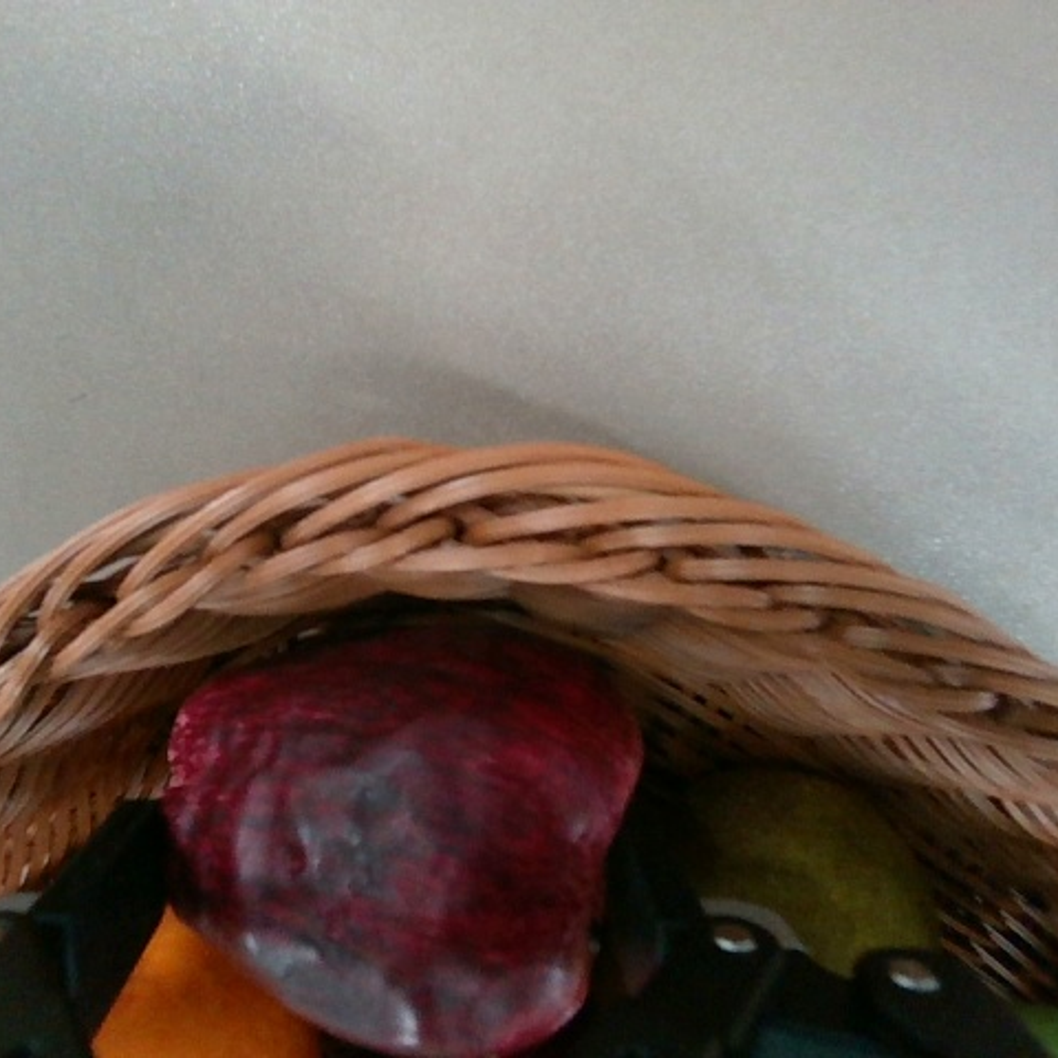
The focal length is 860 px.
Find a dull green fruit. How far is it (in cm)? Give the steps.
Location: (807, 847)
Edges: (687, 809), (935, 924)
Apparent size = sqrt((935 - 687)**2 + (924 - 809)**2) = 273 px
True size ~ 4.6 cm
Distance = focal length * true size / apparent size = 860 * 4.6 / 273 = 14.5 cm
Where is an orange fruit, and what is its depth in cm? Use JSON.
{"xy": [179, 1003], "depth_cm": 14.7}
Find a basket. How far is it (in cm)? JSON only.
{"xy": [455, 519], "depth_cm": 11.5}
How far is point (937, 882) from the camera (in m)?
0.187
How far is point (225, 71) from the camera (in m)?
0.160
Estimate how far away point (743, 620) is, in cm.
11.9
